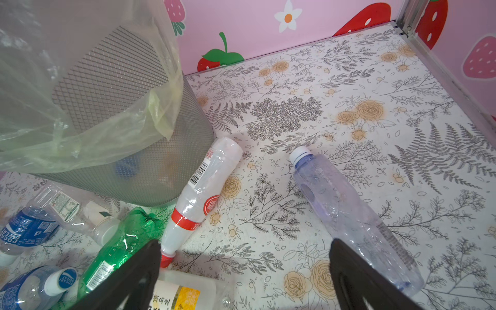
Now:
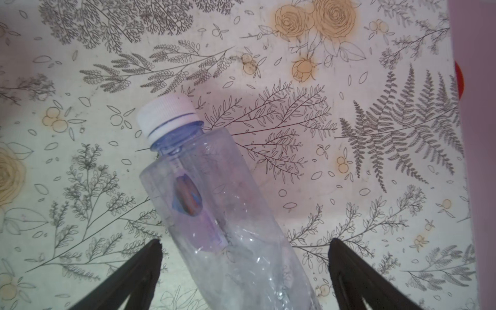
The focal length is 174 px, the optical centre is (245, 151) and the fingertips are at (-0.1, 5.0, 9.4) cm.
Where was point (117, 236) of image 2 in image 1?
[275, 212]
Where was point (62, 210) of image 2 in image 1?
[253, 199]
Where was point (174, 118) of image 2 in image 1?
[302, 154]
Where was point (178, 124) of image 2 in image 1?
[305, 155]
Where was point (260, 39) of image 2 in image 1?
[332, 126]
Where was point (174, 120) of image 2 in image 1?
[302, 154]
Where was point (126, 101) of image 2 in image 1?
[276, 157]
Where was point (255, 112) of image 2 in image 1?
[335, 155]
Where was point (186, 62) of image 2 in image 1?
[299, 139]
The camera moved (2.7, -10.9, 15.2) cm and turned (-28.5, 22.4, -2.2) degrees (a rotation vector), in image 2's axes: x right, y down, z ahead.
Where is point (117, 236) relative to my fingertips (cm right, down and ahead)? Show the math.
Match in image 1: (275, 212)
Lens distortion: small
With the camera's turn undone = (275, 212) rotated by (28.5, -22.4, 2.2) degrees = (204, 122)
Parallax in y = 122 − 236 = -114 px
Pixels from centre = 122 − 151 = -29 px
Depth = (focal length × move down − pixels from centre × move ahead) / parallax = (174 × (-10.9) − (-29) × 15.2) / (-114) = (-1896.6 − (-440.8)) / (-114) = -1455.8 / (-114) = 12.8 cm
Right of the camera ≈ -9.4 cm
Down from the camera ≈ 5.9 cm
From the fingertips = (right, down, depth) − fingertips = (-9.4, 5.9, 12.8) − (-0.1, 5.0, 9.4) = (-9.3, 0.9, 3.4) cm
If I closed now, would that point be between the fingertips? no
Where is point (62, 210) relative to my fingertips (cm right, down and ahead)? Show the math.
Match in image 1: (253, 199)
Lens distortion: small
With the camera's turn undone = (253, 199) rotated by (28.5, -22.4, 2.2) degrees = (181, 108)
Parallax in x = 181 − 62 = 119 px
Pixels from centre = 181 − 245 = -64 px
Depth = (focal length × move right − pixels from centre × move ahead) / parallax = (174 × 2.7 − (-64) × 15.2) / 119 = (469.8 − (-972.8)) / 119 = 1442.6 / 119 = 12.1 cm
Right of the camera ≈ -12.7 cm
Down from the camera ≈ 3.9 cm
From the fingertips = (right, down, depth) − fingertips = (-12.7, 3.9, 12.1) − (-0.1, 5.0, 9.4) = (-12.6, -1.1, 2.7) cm
If I closed now, would that point be between the fingertips? no
